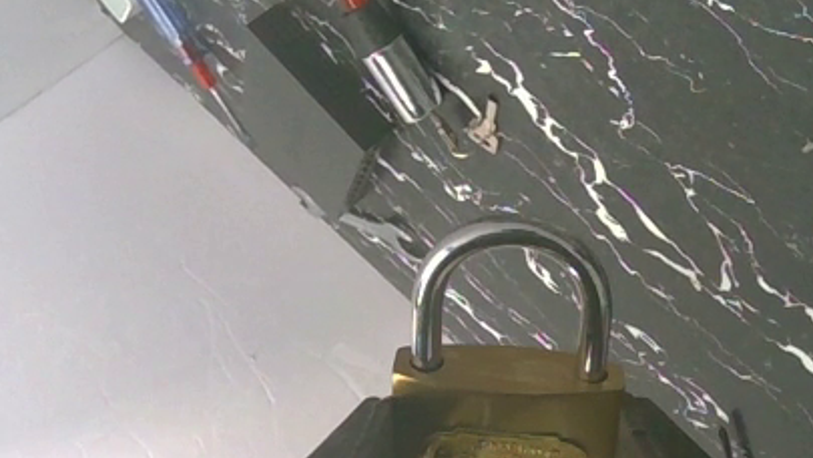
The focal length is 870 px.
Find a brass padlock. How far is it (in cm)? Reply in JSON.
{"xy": [506, 408], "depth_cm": 13.7}
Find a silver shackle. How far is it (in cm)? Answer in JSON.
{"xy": [500, 232], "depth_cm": 12.7}
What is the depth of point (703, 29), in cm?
28.6
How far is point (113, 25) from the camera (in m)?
0.83
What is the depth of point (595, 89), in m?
0.35
